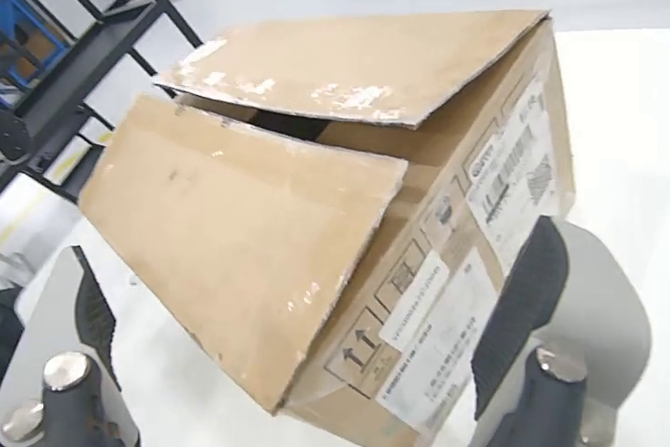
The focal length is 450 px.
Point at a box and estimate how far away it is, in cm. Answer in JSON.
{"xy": [337, 194], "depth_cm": 21.1}
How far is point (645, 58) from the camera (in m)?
0.366
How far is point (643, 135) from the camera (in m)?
0.331
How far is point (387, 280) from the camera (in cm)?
20.5
